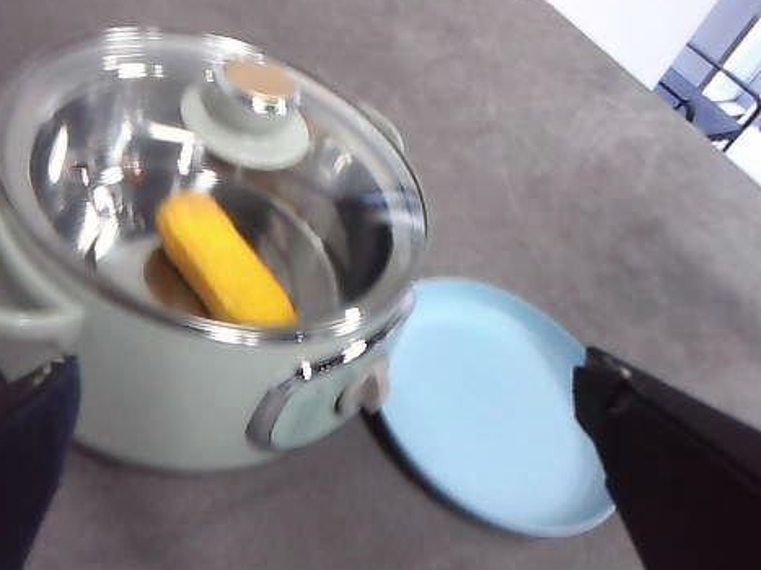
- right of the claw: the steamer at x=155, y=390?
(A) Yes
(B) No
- (B) No
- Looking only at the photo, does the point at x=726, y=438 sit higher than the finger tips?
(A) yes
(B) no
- (B) no
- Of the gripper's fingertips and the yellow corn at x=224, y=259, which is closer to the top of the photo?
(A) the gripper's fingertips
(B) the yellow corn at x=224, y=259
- (B) the yellow corn at x=224, y=259
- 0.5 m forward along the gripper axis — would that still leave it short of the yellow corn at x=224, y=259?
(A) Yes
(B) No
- (B) No
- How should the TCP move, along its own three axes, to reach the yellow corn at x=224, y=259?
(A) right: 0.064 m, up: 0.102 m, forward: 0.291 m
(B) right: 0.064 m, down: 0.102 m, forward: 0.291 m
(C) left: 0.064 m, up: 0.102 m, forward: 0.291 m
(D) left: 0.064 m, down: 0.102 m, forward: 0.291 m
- (D) left: 0.064 m, down: 0.102 m, forward: 0.291 m
